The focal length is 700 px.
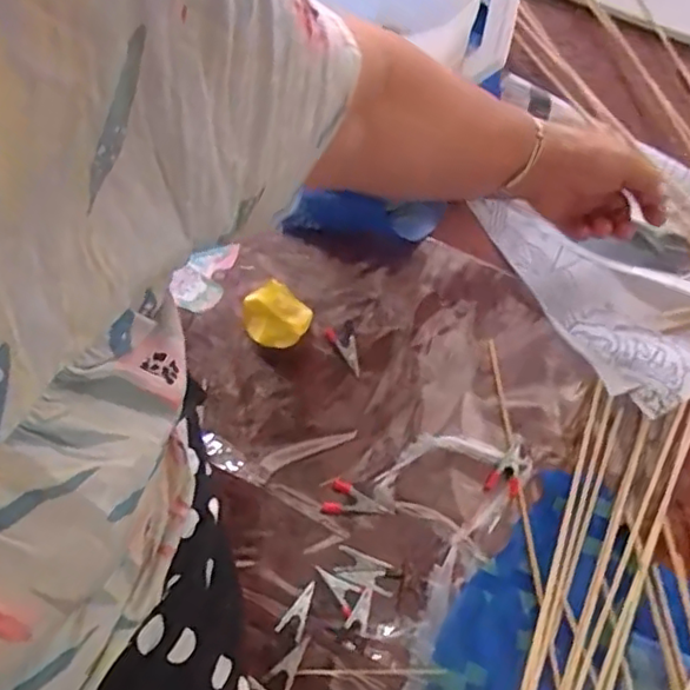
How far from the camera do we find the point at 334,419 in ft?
1.848

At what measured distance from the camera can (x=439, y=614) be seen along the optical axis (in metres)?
0.505

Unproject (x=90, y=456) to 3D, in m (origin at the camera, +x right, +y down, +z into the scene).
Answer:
(-0.082, 0.036, 0.225)

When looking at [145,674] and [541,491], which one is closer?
[145,674]

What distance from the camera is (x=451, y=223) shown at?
642 mm

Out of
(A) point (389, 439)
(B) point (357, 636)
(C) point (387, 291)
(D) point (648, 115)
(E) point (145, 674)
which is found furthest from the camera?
(D) point (648, 115)

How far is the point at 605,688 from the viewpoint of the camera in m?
0.483

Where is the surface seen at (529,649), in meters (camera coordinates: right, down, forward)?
(0.132, 0.218, 0.498)

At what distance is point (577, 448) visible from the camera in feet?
1.826

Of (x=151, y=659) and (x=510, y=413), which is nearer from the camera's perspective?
(x=151, y=659)

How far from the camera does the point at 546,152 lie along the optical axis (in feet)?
1.689

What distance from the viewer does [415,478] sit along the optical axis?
1.783 ft

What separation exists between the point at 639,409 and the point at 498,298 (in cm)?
14.6

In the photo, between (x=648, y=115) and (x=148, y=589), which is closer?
(x=148, y=589)

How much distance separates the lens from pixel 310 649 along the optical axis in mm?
500

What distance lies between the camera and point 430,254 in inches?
24.60

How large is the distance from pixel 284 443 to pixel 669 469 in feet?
0.990

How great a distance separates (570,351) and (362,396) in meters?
0.180

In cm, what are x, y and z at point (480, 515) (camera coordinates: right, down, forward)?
(10.4, 13.0, 53.1)

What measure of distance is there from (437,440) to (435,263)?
0.164m

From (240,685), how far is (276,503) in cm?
15.3

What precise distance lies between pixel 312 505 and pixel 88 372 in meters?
0.331

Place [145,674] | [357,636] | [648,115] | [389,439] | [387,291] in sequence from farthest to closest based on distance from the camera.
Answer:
1. [648,115]
2. [387,291]
3. [389,439]
4. [357,636]
5. [145,674]
